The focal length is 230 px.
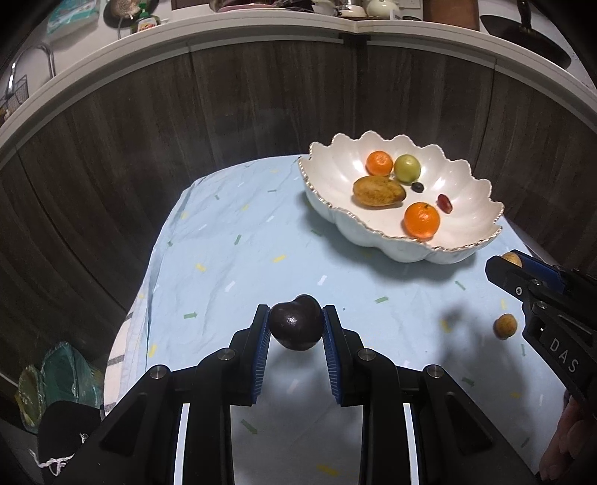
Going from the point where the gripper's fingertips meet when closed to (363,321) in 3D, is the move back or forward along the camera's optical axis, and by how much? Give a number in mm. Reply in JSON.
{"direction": "forward", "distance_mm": 70}

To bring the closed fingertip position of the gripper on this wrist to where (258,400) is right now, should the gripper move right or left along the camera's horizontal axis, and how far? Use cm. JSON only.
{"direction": "left", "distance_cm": 3.0}

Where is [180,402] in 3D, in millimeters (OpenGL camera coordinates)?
(-40, -52, -60)

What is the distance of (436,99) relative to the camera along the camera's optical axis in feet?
1.191

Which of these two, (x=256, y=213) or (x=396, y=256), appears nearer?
(x=396, y=256)

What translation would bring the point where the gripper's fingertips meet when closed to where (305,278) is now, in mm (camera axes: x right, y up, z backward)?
(10, 8, -107)

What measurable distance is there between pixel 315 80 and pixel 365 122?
0.209 m

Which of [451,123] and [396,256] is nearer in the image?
[396,256]

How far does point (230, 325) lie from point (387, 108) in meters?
0.624

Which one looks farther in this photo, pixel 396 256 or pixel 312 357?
pixel 396 256

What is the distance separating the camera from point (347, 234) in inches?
8.76

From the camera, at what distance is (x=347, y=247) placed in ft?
0.870

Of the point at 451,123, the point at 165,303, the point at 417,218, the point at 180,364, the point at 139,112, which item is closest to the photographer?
the point at 180,364

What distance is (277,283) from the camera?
0.235 m

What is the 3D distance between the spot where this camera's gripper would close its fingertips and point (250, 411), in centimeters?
10.0

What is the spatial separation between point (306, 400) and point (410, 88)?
634mm

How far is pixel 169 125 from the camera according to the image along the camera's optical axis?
347mm

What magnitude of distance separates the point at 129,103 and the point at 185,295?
0.370 meters

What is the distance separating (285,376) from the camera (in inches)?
6.68

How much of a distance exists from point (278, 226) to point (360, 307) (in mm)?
147

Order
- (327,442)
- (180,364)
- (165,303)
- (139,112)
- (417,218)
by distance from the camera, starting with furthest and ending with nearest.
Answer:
1. (139,112)
2. (417,218)
3. (165,303)
4. (180,364)
5. (327,442)

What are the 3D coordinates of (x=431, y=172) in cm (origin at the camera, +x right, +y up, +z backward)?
(23.6, 14.1, -33.0)

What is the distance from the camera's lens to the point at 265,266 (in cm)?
25.0

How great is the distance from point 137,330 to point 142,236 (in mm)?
335

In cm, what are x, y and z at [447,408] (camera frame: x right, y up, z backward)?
(4.4, -4.5, -4.4)

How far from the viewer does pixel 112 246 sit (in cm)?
40.4

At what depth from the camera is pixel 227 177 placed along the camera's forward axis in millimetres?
396
